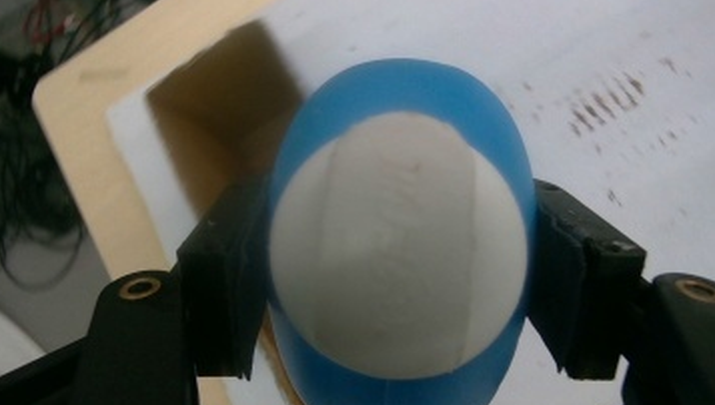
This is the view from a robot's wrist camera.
1. What's the z-distance of the box seen at (223, 109) from the camera?
About 36.4 cm
2. What's the z-distance of pixel (75, 165) from the camera?
About 49.9 cm
3. What's the z-distance of pixel (29, 171) from the camera?
About 121.3 cm
4. What's the z-distance of pixel (403, 351) from the camera?
About 7.2 cm
5. What's the z-distance of pixel (561, 403) from the camera?
About 39.7 cm
6. What's the z-distance of pixel (515, 75) from the camera?
About 41.4 cm
7. Compute the norm of the vector from pixel (491, 69) to the box seen at (223, 109).
About 25.3 cm
